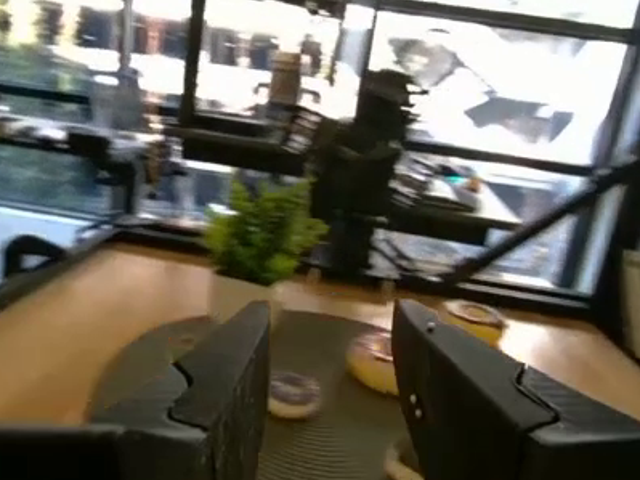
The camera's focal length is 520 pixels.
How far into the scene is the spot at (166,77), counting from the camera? About 318 cm.
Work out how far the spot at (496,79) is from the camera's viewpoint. About 282 cm.
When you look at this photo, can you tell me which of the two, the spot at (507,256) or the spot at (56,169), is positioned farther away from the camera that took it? The spot at (56,169).
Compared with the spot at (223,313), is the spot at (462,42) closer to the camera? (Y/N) N.
